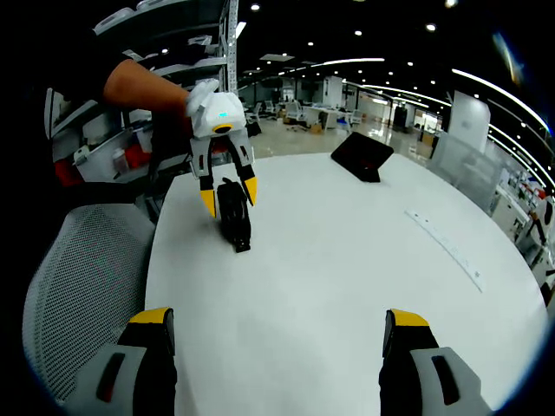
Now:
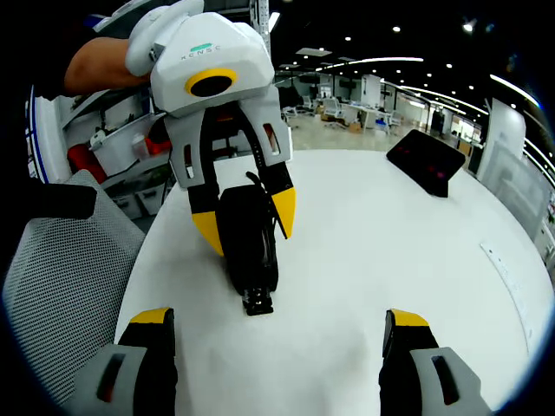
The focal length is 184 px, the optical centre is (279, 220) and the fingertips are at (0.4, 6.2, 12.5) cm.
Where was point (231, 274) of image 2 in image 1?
[224, 228]
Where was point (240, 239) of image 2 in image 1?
[230, 206]
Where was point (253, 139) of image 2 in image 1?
[235, 153]
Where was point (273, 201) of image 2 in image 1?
[245, 184]
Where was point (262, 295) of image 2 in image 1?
[244, 240]
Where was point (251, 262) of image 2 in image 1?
[235, 220]
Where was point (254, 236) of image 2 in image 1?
[238, 204]
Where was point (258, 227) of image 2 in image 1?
[240, 200]
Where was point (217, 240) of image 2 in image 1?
[214, 208]
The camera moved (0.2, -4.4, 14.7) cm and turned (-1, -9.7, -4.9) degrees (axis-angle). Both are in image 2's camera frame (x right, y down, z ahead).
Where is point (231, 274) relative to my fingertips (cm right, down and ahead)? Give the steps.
Same point in image 1: (224, 228)
Lens distortion: small
With the camera's turn undone = (224, 228) rotated by (1, 9.7, 4.9) degrees = (256, 221)
Parallax in y = 221 - 274 = -53 px
Pixels from centre = 221 - 220 = 1 px
Depth = (focal length × move down - pixels from centre × move ahead) / parallax = (184 × (-4.4) - 1 × 14.7) / (-53) = (-809.6 - 14.7) / (-53) = -824.3 / (-53) = 15.6 cm
Right of the camera ≈ -4.3 cm
Down from the camera ≈ 4.8 cm
From the fingertips = (right, down, depth) - fingertips = (-4.3, 4.8, 15.6) - (0.4, 6.2, 12.5) = (-4.7, -1.4, 3.1) cm
Between the fingers? no
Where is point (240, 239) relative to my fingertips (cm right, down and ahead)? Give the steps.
Same point in image 1: (230, 206)
Lens distortion: small
With the camera's turn undone = (230, 206) rotated by (1, 9.7, 4.9) degrees = (264, 201)
Parallax in y = 201 - 239 = -38 px
Pixels from centre = 201 - 220 = -19 px
Depth = (focal length × move down - pixels from centre × move ahead) / parallax = (184 × (-4.4) - (-19) × 14.7) / (-38) = (-809.6 - (-279.3)) / (-38) = -530.3 / (-38) = 14.0 cm
Right of the camera = (x - centre x) × depth / focal length = (240 - 279) × 14.0 / 184 = -3.0 cm
Down from the camera = (y - centre y) × depth / focal length = (239 - 220) × 14.0 / 184 = 1.4 cm
From the fingertips = (right, down, depth) - fingertips = (-3.0, 1.4, 14.0) - (0.4, 6.2, 12.5) = (-3.4, -4.8, 1.5) cm
Between the fingers? no
